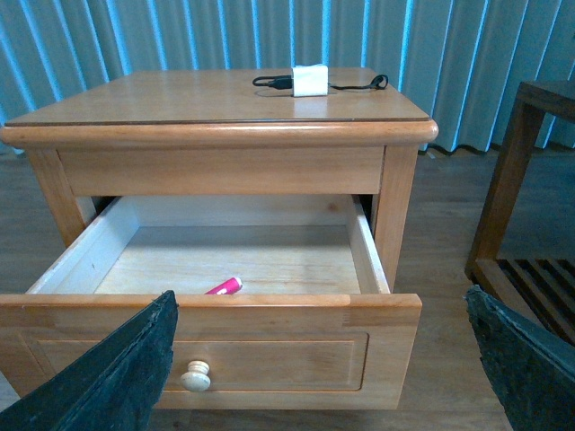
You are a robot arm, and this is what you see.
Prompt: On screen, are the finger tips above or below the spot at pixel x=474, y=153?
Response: below

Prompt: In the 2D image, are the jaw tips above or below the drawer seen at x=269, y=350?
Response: above

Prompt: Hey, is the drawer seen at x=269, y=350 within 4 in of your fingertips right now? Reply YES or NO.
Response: NO

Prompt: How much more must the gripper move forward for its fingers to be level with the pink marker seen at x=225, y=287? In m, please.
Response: about 0.248 m

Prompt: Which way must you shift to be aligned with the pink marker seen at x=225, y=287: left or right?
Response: left

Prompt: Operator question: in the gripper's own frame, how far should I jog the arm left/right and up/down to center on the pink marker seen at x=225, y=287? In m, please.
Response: 0.082 m left, then 0.210 m down

